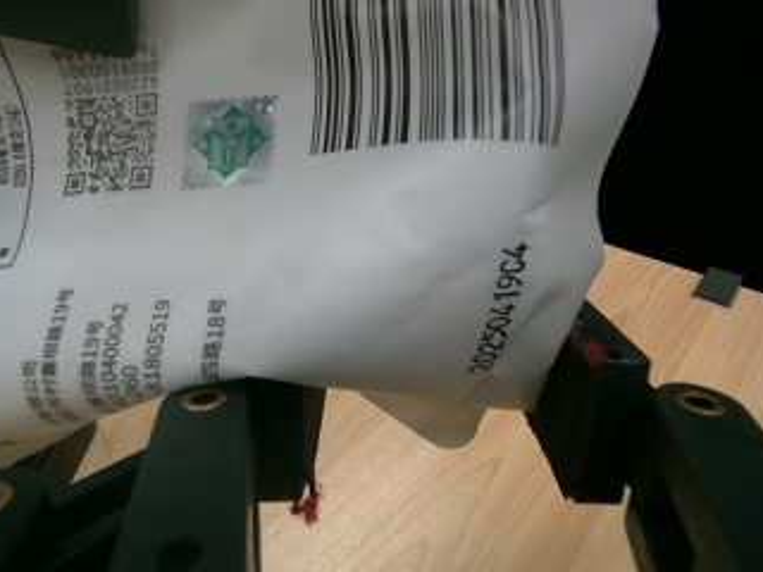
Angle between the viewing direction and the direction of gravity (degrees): 57
